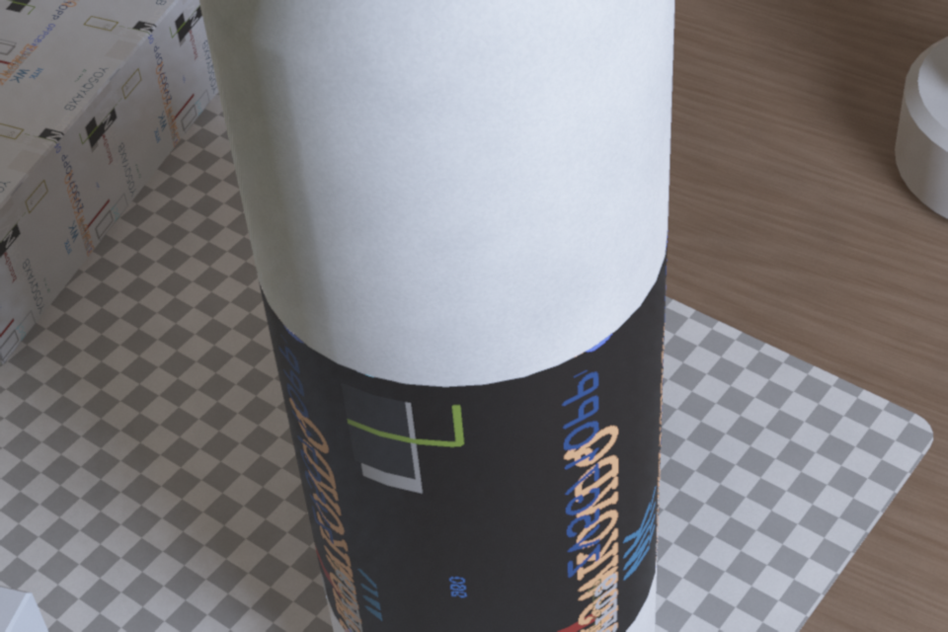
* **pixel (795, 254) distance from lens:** 57.7 centimetres
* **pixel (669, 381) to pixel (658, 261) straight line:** 19.1 centimetres
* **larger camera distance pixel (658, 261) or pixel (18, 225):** Pixel (18, 225)
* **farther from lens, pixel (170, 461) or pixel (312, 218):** Pixel (170, 461)
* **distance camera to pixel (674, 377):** 54.3 centimetres
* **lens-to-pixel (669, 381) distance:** 54.2 centimetres
